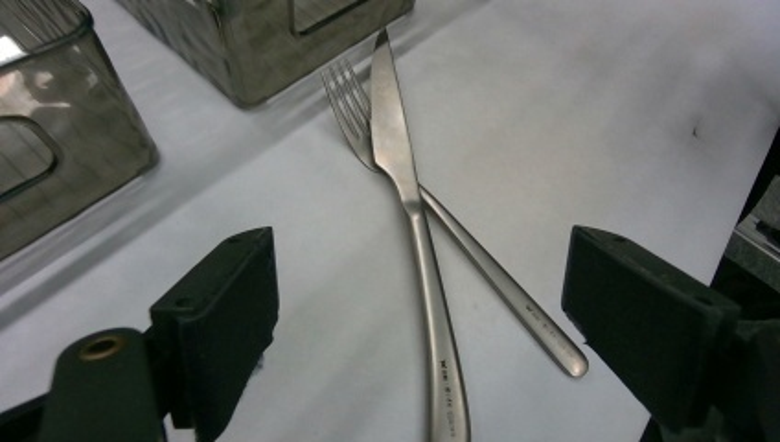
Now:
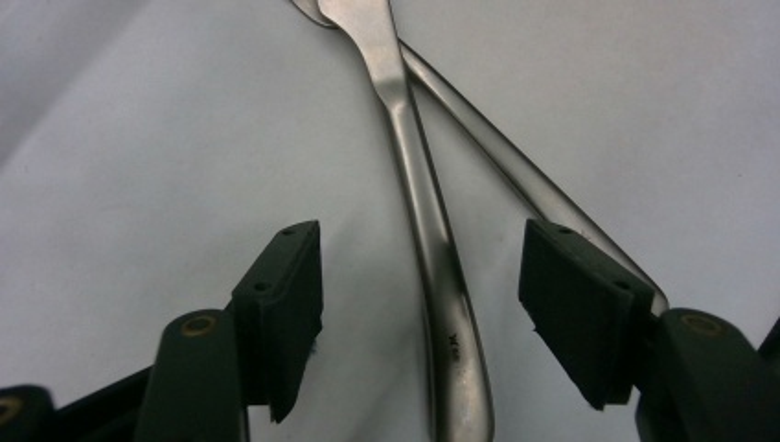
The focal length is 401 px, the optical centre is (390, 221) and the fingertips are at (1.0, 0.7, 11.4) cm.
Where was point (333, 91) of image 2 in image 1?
[376, 205]
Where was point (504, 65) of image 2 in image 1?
[481, 207]
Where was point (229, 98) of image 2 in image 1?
[311, 200]
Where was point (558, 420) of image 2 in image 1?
out of view
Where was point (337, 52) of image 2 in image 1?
[381, 186]
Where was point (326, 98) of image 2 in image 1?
[371, 208]
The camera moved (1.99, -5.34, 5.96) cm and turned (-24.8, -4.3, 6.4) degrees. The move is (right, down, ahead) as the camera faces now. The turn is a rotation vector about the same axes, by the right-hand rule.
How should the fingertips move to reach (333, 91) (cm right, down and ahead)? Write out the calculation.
Same point in image 1: (376, 205)
Lens distortion: small
Without the rotation = (376, 205) rotated by (24.8, 4.3, -6.4) degrees = (394, 16)
Disparity in y = 16 - 91 = -75 px
Pixels from centre = 16 - 221 = -205 px
Depth = (focal length * move down - pixels from centre * move ahead) / disparity = (401 * (-5.34) - (-205) * 5.96) / (-75) = (-2141.34 - (-1221.8)) / (-75) = -919.54 / (-75) = 12.3 cm
Right of the camera = (x - centre x) * depth / focal length = (333 - 390) * 12.3 / 401 = -1.7 cm
Down from the camera = (y - centre y) * depth / focal length = (91 - 221) * 12.3 / 401 = -4.0 cm
From the fingertips = (right, down, depth) - fingertips = (-1.7, -4.0, 12.3) - (1.0, 0.7, 11.4) = (-2.7, -4.7, 0.9) cm
Between the fingers? no
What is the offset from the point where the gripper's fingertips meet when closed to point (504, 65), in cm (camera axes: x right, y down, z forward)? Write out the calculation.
Same point in image 1: (481, 207)
Lens distortion: small
Without the rotation = (481, 207) rotated by (24.8, 4.3, -6.4) degrees = (514, 2)
Disparity in y = 2 - 65 = -63 px
Pixels from centre = 2 - 221 = -219 px
Depth = (focal length * move down - pixels from centre * move ahead) / disparity = (401 * (-5.34) - (-219) * 5.96) / (-63) = (-2141.34 - (-1305.24)) / (-63) = -836.1 / (-63) = 13.3 cm
Right of the camera = (x - centre x) * depth / focal length = (504 - 390) * 13.3 / 401 = 3.8 cm
Down from the camera = (y - centre y) * depth / focal length = (65 - 221) * 13.3 / 401 = -5.2 cm
From the fingertips = (right, down, depth) - fingertips = (3.8, -5.2, 13.3) - (1.0, 0.7, 11.4) = (2.8, -5.9, 1.9) cm
Between the fingers? no
